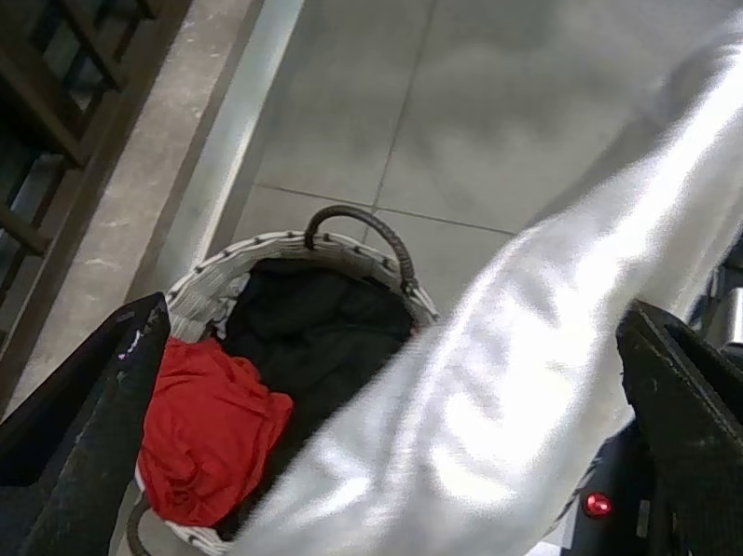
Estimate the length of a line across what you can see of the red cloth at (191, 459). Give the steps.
Actual size ~ 19.4 cm
Edge pixels: (163, 520), (240, 356)
Size in pixels = sqrt((240 - 163)**2 + (520 - 356)**2) = 181 px
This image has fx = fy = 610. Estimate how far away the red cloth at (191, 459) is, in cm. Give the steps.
Distance = focal length * actual size / size in pixels = 610 * 19.4 / 181 = 65.4 cm
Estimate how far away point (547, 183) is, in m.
1.076
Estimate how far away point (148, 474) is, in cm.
64.3
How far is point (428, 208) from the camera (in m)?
1.083
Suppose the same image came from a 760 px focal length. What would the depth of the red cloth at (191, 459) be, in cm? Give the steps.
Distance = focal length * actual size / size in pixels = 760 * 19.4 / 181 = 81.5 cm
